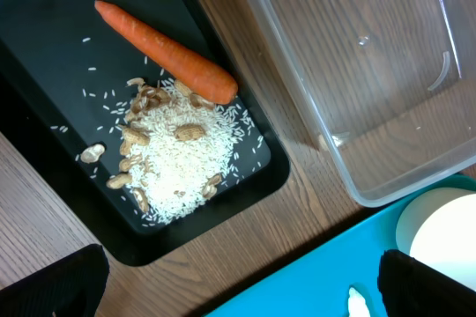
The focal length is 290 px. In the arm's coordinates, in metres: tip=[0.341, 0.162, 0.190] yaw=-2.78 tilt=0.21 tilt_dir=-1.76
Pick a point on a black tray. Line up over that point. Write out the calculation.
Black tray: pixel (17, 31)
Spot straight below the gripper: (222, 140)
Error right in the image ≈ -0.171 m
Error up in the image ≈ 0.096 m
Image right, in the arm's axes = (cos(yaw), sin(yaw)) = (cos(-2.78), sin(-2.78)) = (-0.935, -0.354)
Image up, in the arm's axes = (-sin(yaw), cos(yaw)) = (0.354, -0.935)
Move = error right * image right + error up * image up = -0.171 * (-0.935, -0.354) + 0.096 * (0.354, -0.935) = (0.194, -0.029) m
New position = tip + move = (0.341, 0.162) + (0.194, -0.029) = (0.535, 0.133) m
Length of the move = sqrt(0.194^2 + (-0.029)^2) = 0.196 m
Lined up before the move (within 0.02 m)? 0.196 >= 0.02, so no
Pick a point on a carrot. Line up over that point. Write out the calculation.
Carrot: pixel (195, 70)
Spot straight below the gripper: (222, 140)
Error right in the image ≈ -0.023 m
Error up in the image ≈ 0.064 m
Image right, in the arm's axes = (cos(yaw), sin(yaw)) = (cos(-2.78), sin(-2.78)) = (-0.935, -0.354)
Image up, in the arm's axes = (-sin(yaw), cos(yaw)) = (0.354, -0.935)
Move = error right * image right + error up * image up = -0.023 * (-0.935, -0.354) + 0.064 * (0.354, -0.935) = (0.044, -0.052) m
New position = tip + move = (0.341, 0.162) + (0.044, -0.052) = (0.385, 0.110) m
Length of the move = sqrt(0.044^2 + (-0.052)^2) = 0.068 m
Lined up before the move (within 0.02 m)? 0.068 >= 0.02, so no
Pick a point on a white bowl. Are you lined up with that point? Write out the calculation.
White bowl: pixel (459, 228)
Spot straight below the gripper: (222, 140)
Error right in the image ≈ 0.234 m
Error up in the image ≈ -0.084 m
Image right, in the arm's axes = (cos(yaw), sin(yaw)) = (cos(-2.78), sin(-2.78)) = (-0.935, -0.354)
Image up, in the arm's axes = (-sin(yaw), cos(yaw)) = (0.354, -0.935)
Move = error right * image right + error up * image up = 0.234 * (-0.935, -0.354) + (-0.084) * (0.354, -0.935) = (-0.249, -0.004) m
New position = tip + move = (0.341, 0.162) + (-0.249, -0.004) = (0.092, 0.158) m
Length of the move = sqrt((-0.249)^2 + (-0.004)^2) = 0.249 m
Lined up (within 0.02 m)? 0.249 >= 0.02, so no
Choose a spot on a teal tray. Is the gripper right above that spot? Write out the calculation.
Teal tray: pixel (302, 291)
Spot straight below the gripper: (222, 140)
Error right in the image ≈ 0.093 m
Error up in the image ≈ -0.188 m
Image right, in the arm's axes = (cos(yaw), sin(yaw)) = (cos(-2.78), sin(-2.78)) = (-0.935, -0.354)
Image up, in the arm's axes = (-sin(yaw), cos(yaw)) = (0.354, -0.935)
Move = error right * image right + error up * image up = 0.093 * (-0.935, -0.354) + (-0.188) * (0.354, -0.935) = (-0.154, 0.143) m
New position = tip + move = (0.341, 0.162) + (-0.154, 0.143) = (0.187, 0.305) m
Length of the move = sqrt((-0.154)^2 + 0.143^2) = 0.210 m
Lined up (within 0.02 m)? 0.210 >= 0.02, so no
